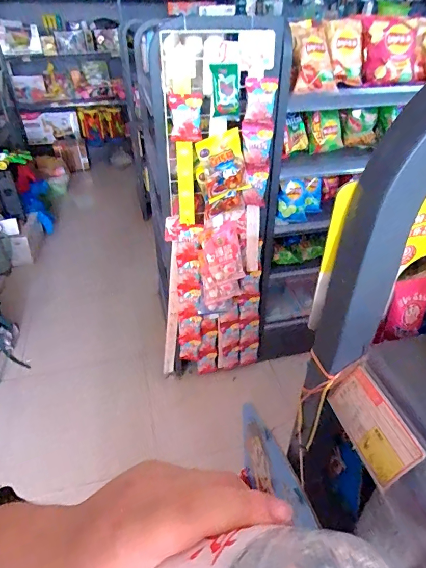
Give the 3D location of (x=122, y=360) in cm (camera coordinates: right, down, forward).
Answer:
(-49.7, 41.6, 201.0)

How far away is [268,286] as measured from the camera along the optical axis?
169.1 centimetres

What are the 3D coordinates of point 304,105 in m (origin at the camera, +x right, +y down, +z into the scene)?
(0.309, -0.599, 1.236)

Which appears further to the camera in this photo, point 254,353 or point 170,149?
point 254,353

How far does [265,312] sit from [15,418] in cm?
134.3

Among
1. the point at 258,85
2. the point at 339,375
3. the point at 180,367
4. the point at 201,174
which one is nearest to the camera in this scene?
the point at 339,375

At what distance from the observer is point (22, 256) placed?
7.950 feet

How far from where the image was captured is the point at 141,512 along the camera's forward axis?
6.44 inches

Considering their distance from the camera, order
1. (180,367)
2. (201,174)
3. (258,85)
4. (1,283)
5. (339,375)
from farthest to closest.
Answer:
1. (1,283)
2. (180,367)
3. (201,174)
4. (258,85)
5. (339,375)

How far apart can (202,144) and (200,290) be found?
0.544 metres

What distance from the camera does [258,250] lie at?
1.490 meters

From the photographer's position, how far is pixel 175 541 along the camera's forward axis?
0.507 ft

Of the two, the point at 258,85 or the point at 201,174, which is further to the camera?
the point at 201,174

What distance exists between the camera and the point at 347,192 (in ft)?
0.746

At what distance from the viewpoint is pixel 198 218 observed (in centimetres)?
139.2

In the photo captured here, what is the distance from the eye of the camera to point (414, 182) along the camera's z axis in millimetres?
198

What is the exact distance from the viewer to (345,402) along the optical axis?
277mm

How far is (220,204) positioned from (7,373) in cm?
142.0

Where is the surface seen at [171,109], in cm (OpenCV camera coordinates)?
(-12.5, -52.7, 111.0)

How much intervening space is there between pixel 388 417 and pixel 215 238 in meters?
1.155

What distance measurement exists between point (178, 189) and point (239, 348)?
80.6 centimetres

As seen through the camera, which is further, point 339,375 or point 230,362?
point 230,362

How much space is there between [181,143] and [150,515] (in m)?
1.165
